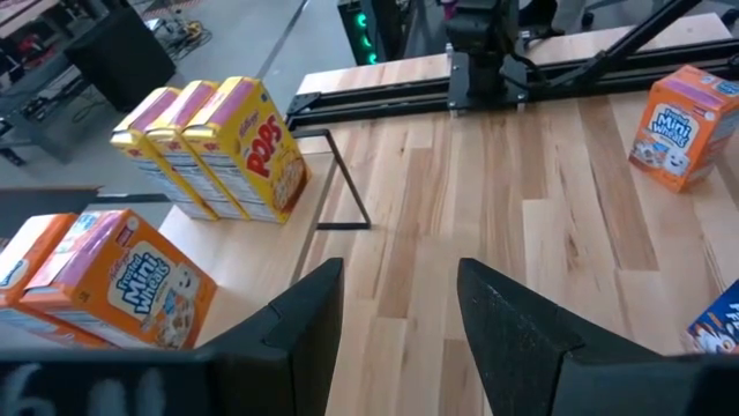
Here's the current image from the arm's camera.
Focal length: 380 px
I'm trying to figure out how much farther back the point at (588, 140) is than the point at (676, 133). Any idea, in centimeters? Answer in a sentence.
My estimate is 12.4 centimetres.
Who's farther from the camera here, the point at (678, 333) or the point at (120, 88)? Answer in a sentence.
I'd go with the point at (120, 88).
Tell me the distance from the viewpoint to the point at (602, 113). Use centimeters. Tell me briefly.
Estimated at 55.3 centimetres.
